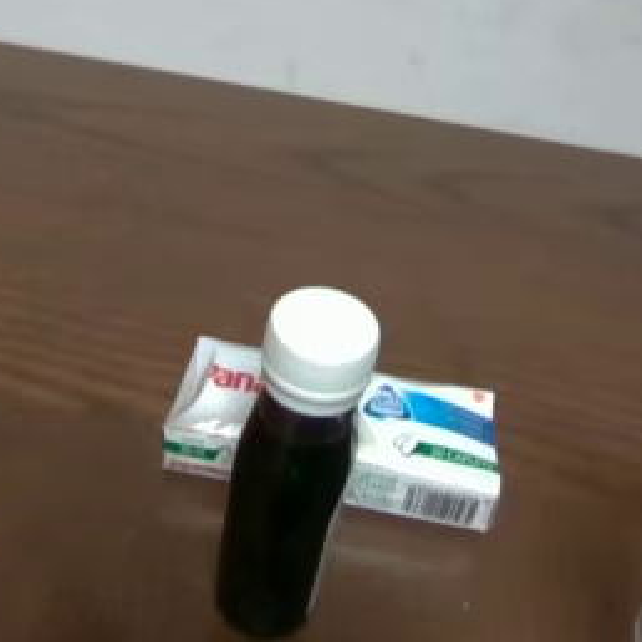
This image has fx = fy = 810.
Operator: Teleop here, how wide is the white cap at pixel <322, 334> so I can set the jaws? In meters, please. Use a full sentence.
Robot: The white cap at pixel <322, 334> measures 0.029 m across.
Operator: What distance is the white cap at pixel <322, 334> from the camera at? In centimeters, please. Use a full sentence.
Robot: The white cap at pixel <322, 334> appears at a camera distance of 20.9 cm.
